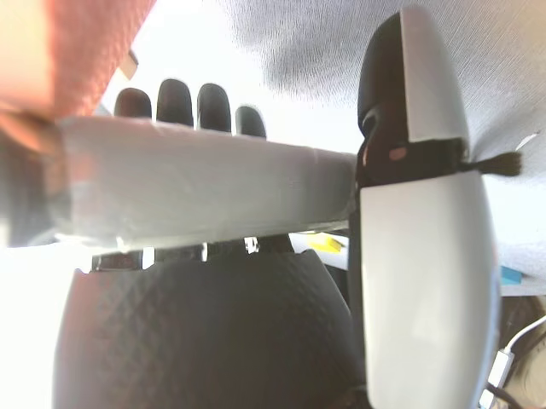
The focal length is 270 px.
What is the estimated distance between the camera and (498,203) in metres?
0.203

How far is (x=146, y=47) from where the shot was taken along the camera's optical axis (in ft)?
0.549

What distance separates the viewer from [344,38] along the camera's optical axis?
0.398 feet

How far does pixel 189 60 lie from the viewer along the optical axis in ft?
0.548

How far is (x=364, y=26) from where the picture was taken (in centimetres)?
11.3

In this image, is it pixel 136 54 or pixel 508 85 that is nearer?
pixel 508 85

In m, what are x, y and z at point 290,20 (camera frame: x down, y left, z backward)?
(-0.092, -0.007, -0.121)

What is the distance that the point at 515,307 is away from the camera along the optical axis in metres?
0.452

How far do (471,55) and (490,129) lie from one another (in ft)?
0.166

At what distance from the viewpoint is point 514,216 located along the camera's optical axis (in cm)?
21.3

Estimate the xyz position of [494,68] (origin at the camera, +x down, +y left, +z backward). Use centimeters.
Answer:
(-6.5, -9.5, -11.0)

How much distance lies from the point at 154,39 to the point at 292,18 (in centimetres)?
9.1

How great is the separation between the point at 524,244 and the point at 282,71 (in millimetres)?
284

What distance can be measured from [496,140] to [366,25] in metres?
0.100

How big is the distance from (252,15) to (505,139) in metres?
0.149

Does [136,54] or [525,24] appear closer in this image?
[525,24]

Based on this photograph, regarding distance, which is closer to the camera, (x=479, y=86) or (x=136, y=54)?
(x=479, y=86)

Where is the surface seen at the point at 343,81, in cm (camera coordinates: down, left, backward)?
(-7.5, -3.7, -14.5)

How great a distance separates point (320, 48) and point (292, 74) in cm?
2.5

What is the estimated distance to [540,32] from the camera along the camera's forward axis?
0.092m

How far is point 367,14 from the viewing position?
108mm
